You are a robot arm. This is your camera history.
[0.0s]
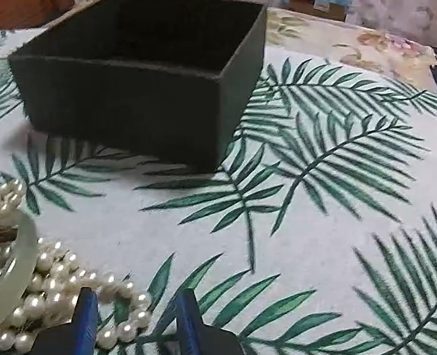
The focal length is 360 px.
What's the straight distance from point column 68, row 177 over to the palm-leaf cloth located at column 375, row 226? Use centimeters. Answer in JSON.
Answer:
{"result_cm": 16.6}
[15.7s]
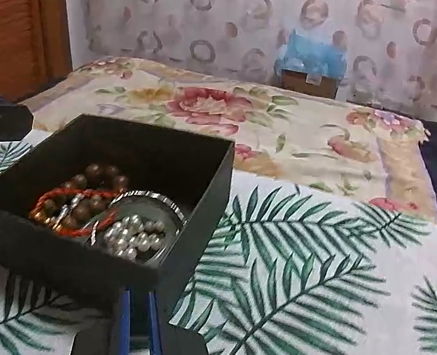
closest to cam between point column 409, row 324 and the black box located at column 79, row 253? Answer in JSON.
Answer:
{"result": "black box located at column 79, row 253"}
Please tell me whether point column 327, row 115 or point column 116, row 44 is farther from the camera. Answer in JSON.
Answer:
{"result": "point column 116, row 44"}
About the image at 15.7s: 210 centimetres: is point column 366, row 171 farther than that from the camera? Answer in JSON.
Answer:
{"result": false}
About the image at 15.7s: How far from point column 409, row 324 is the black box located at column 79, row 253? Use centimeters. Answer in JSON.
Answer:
{"result_cm": 20.6}
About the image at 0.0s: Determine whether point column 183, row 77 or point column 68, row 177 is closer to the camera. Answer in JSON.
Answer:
{"result": "point column 183, row 77"}
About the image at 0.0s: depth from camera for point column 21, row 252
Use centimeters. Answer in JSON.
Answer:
{"result_cm": 11.7}
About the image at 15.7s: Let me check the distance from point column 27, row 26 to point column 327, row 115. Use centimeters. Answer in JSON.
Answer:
{"result_cm": 110.4}
